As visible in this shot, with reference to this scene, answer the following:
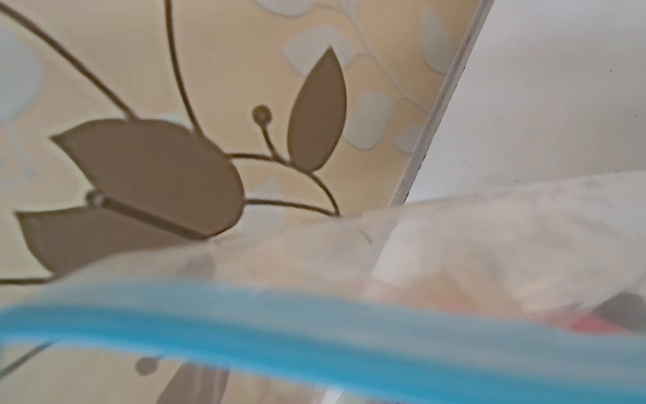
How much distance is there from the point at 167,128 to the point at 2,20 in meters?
0.103

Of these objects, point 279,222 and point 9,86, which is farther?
point 279,222

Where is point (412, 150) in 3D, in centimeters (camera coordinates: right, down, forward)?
(11.1, -5.7, 50.3)

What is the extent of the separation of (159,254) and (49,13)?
16.9 centimetres

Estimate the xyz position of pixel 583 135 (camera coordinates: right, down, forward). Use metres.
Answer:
(0.192, -0.047, 0.283)

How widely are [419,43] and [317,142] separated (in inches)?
6.39

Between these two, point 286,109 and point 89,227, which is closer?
point 89,227

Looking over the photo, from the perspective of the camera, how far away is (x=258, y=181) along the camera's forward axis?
424 mm

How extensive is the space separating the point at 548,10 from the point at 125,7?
0.336 m

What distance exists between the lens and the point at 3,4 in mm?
330

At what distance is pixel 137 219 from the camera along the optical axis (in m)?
0.384

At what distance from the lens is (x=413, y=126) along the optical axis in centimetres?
49.7

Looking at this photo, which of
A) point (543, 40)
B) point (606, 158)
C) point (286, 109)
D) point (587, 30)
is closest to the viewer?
point (606, 158)

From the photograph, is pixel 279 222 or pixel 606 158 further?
pixel 279 222

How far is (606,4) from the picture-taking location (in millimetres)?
312

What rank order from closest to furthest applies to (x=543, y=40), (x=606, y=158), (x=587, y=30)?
(x=606, y=158)
(x=587, y=30)
(x=543, y=40)

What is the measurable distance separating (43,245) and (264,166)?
0.566 ft

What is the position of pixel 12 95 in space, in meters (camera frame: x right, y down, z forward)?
(-0.194, -0.061, 0.338)

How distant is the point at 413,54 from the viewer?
0.479 m

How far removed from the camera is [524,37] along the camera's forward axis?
371 mm

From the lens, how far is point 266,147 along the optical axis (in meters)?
0.421

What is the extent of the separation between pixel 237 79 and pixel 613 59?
0.304 meters

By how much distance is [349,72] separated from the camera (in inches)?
17.65
